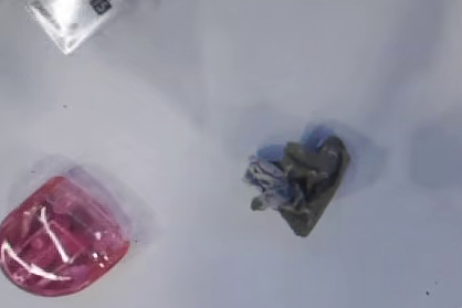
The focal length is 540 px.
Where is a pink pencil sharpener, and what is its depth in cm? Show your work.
Pixel: (60, 236)
Edge pixels: (12, 282), (106, 201)
Span in the image = √((106 − 12)² + (282 − 201)²) = 124 px
Actual span ≈ 4.2 cm
Distance = focal length × actual span ÷ span in the image = 540 × 4.2 ÷ 124 = 18.3 cm
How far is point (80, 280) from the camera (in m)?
0.20
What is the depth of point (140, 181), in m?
0.20
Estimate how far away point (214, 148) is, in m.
0.19
